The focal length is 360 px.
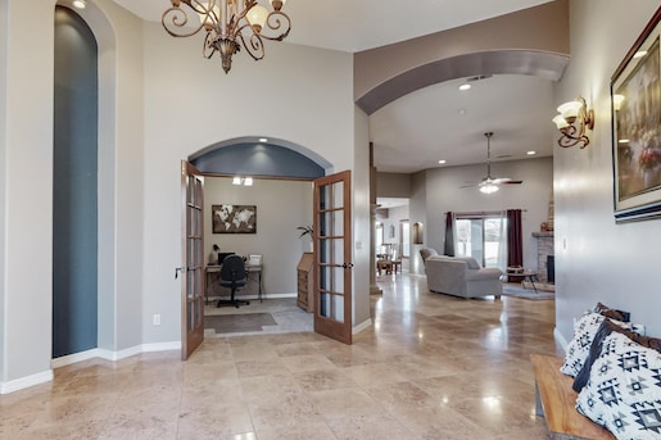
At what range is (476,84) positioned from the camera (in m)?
5.61

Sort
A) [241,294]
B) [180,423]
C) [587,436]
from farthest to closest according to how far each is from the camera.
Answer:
[241,294] > [180,423] > [587,436]

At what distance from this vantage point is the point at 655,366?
1542 mm

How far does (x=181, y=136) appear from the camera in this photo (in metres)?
4.10

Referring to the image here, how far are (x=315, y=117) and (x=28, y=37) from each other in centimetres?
296

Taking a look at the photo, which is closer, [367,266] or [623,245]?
[623,245]

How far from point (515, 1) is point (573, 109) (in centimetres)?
153

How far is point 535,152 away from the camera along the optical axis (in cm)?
997

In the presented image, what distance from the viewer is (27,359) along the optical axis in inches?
110

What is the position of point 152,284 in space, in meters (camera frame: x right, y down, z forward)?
(-2.05, 0.74, 3.88)

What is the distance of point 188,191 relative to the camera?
384 centimetres

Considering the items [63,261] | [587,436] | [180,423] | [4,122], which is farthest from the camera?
[63,261]

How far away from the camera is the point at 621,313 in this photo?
2.27m

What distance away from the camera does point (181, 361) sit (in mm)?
3549

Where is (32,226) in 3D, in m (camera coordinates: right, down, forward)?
(-2.59, 0.06, 2.90)

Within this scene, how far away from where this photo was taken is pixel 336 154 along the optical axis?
4.75 m

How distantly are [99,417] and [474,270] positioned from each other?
7.21m

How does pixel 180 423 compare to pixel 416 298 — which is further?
pixel 416 298

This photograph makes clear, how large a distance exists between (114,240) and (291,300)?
174 inches

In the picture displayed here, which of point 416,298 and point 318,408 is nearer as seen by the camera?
point 318,408

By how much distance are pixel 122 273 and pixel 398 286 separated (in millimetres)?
7594

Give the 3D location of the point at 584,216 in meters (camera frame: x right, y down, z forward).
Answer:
(2.21, -0.02, 3.30)

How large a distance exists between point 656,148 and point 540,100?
5158 millimetres
